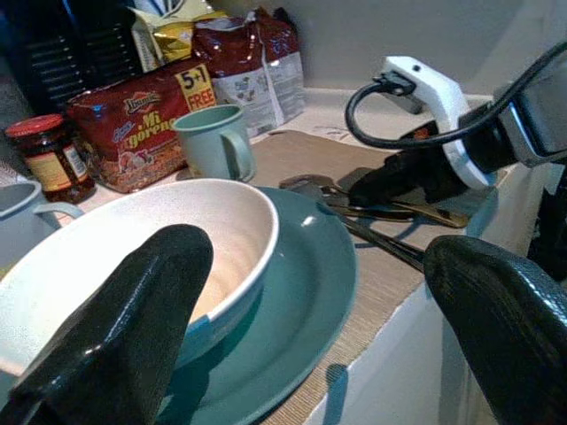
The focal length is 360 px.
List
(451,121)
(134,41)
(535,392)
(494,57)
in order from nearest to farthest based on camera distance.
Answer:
1. (535,392)
2. (451,121)
3. (494,57)
4. (134,41)

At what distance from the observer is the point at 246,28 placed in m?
0.493

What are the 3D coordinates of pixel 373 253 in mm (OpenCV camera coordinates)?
(65, 31, 272)

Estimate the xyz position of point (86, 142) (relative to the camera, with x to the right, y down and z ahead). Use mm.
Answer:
(-238, -83, 425)

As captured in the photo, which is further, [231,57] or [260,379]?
[231,57]

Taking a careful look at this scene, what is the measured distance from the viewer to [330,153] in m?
0.441

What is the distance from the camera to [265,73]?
20.60 inches

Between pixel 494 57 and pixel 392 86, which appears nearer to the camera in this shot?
pixel 392 86

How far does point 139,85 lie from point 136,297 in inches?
16.98

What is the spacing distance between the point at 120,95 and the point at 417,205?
0.350 m

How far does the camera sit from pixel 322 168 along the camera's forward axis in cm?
41.0

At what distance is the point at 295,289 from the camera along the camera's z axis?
0.239 metres

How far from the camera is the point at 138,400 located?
6.6 cm

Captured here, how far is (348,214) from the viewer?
1.043 ft

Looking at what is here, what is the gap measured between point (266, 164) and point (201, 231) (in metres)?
0.357

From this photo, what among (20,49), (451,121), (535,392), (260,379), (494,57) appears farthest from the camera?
(20,49)

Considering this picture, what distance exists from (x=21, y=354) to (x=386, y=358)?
0.662ft

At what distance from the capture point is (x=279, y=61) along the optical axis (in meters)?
0.538

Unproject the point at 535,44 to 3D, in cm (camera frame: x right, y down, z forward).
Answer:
(25.5, -17.4, 37.0)

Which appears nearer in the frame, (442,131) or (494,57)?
(442,131)

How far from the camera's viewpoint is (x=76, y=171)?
0.442 meters

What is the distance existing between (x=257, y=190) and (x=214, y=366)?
0.355 ft

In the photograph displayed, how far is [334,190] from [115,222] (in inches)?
7.86
